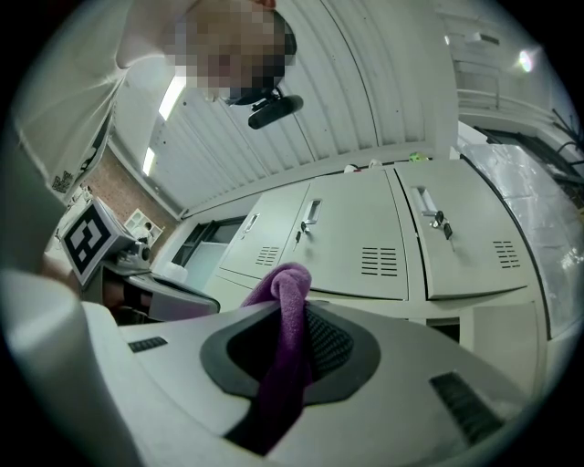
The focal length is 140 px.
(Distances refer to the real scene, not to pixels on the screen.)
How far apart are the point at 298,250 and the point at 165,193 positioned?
191.75 inches

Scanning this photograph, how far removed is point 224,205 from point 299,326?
2.68 m

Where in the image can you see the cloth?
(283,337)

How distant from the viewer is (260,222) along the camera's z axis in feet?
1.76

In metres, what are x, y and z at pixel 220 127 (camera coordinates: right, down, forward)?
(-0.936, -1.346, 1.430)

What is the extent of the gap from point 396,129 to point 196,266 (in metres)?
3.37

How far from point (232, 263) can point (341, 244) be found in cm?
36.3

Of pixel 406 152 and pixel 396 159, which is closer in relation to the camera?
pixel 406 152

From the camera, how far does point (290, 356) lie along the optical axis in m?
0.08

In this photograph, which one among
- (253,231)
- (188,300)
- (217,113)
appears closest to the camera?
(188,300)

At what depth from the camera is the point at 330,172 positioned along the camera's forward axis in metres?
1.38

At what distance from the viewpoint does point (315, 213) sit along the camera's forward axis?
0.39m

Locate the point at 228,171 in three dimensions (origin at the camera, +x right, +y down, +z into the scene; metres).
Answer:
(-1.037, -0.956, 2.035)

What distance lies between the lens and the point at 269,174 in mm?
1880

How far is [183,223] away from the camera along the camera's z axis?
134.99 inches

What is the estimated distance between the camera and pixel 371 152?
1129 millimetres

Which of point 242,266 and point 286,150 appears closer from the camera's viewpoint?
point 242,266

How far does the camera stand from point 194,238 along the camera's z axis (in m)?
3.04
